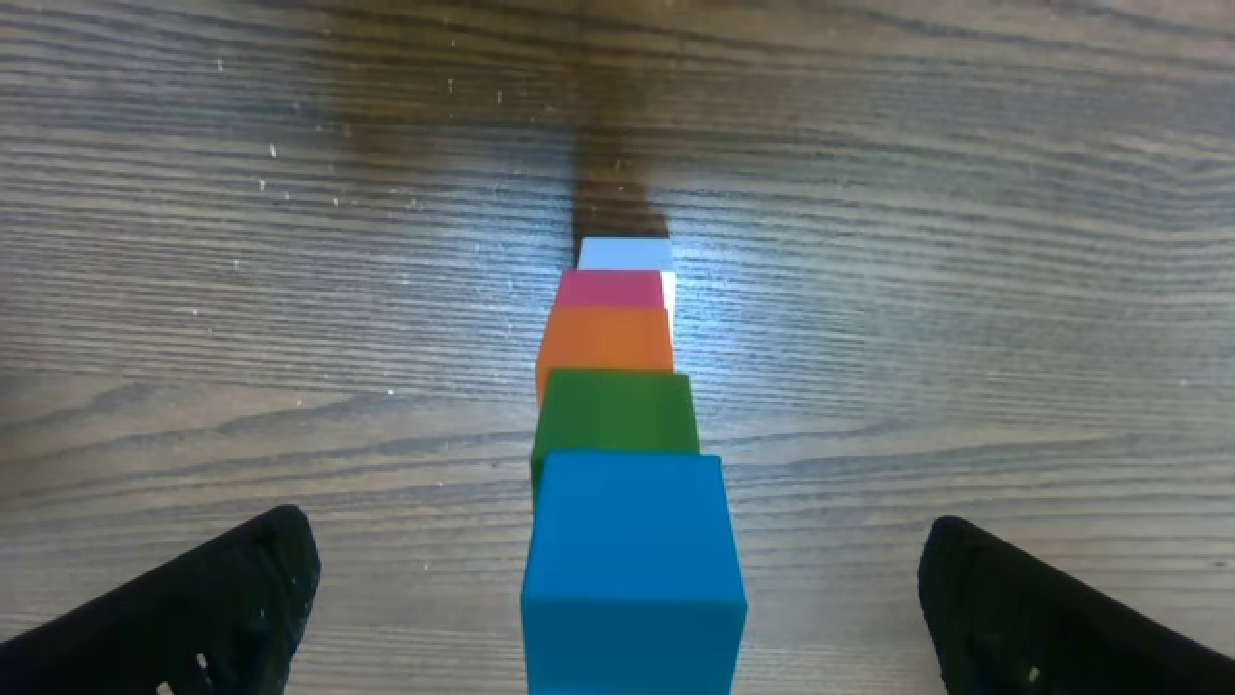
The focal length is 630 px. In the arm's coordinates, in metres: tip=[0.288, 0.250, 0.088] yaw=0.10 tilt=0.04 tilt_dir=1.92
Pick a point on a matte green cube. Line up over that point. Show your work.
Matte green cube: at (614, 412)
Spot straight below the gripper: (616, 548)
Gap right in the image ~ -0.002 m
Gap up in the image ~ 0.014 m
Image right, in the arm's axes = (cos(yaw), sin(yaw)) = (cos(0.10), sin(0.10)) = (0.995, 0.100)
Image up, in the arm's axes = (-sin(yaw), cos(yaw)) = (-0.100, 0.995)
Move = gap right * image right + gap up * image up = -0.002 * (0.995, 0.100) + 0.014 * (-0.100, 0.995) = (-0.003, 0.014) m
Goal = tip + move = (0.288, 0.250) + (-0.003, 0.014) = (0.285, 0.264) m
Length of the move = sqrt((-0.003)**2 + 0.014**2) = 0.014 m
Lined up before moving (within 0.02 m)? 0.014 < 0.02, so yes
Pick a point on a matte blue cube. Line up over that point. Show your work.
Matte blue cube: at (649, 614)
Spot straight below the gripper: (616, 548)
Gap right in the image ~ 0.004 m
Gap up in the image ~ 0.007 m (measured in the arm's xy plane; from this camera angle, the point appears below the landing spot)
Image right, in the arm's axes = (cos(yaw), sin(yaw)) = (cos(0.10), sin(0.10)) = (0.995, 0.100)
Image up, in the arm's axes = (-sin(yaw), cos(yaw)) = (-0.100, 0.995)
Move = gap right * image right + gap up * image up = 0.004 * (0.995, 0.100) + 0.007 * (-0.100, 0.995) = (0.003, 0.007) m
Goal = tip + move = (0.288, 0.250) + (0.003, 0.007) = (0.291, 0.257) m
Length of the move = sqrt(0.003**2 + 0.007**2) = 0.008 m
Lined up before moving (within 0.02 m)? 0.008 < 0.02, so yes
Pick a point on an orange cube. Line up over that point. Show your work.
Orange cube: at (599, 336)
Spot straight below the gripper: (616, 548)
Gap right in the image ~ -0.005 m
Gap up in the image ~ 0.019 m
Image right, in the arm's axes = (cos(yaw), sin(yaw)) = (cos(0.10), sin(0.10)) = (0.995, 0.100)
Image up, in the arm's axes = (-sin(yaw), cos(yaw)) = (-0.100, 0.995)
Move = gap right * image right + gap up * image up = -0.005 * (0.995, 0.100) + 0.019 * (-0.100, 0.995) = (-0.007, 0.018) m
Goal = tip + move = (0.288, 0.250) + (-0.007, 0.018) = (0.281, 0.268) m
Length of the move = sqrt((-0.007)**2 + 0.018**2) = 0.019 m
Lined up before moving (within 0.02 m)? 0.019 < 0.02, so yes
